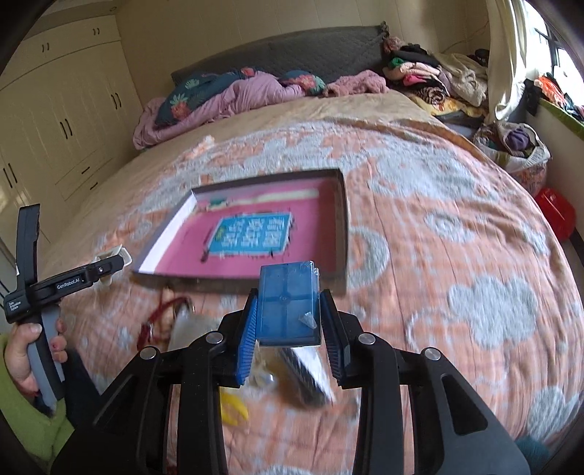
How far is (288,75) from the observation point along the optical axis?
1249 millimetres

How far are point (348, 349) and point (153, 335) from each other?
0.272m

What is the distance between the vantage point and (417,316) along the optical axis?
187mm

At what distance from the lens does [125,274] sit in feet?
1.057

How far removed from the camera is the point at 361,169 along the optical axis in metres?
0.417

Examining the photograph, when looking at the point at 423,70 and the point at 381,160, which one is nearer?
the point at 381,160

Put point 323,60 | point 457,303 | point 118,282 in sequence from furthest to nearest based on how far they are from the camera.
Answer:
point 323,60 > point 118,282 > point 457,303

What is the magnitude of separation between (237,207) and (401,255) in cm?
28.4

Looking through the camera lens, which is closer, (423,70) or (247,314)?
(247,314)

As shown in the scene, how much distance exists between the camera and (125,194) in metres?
0.693

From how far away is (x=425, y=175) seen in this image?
365 mm

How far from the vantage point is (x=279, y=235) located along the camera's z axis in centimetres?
31.5

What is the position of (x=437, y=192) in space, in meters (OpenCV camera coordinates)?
(0.254, -0.082, 0.320)

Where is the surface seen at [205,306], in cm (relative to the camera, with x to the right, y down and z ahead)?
(-10.4, 8.2, 25.5)

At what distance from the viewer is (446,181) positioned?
1.102ft

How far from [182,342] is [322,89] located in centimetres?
158.8

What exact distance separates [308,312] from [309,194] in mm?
302

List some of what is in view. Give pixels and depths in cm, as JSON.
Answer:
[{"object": "dark comb-like clip", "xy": [303, 372], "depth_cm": 16.1}, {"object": "red strap", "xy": [168, 303], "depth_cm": 22.6}, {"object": "blue plastic case", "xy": [286, 303], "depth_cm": 10.4}]
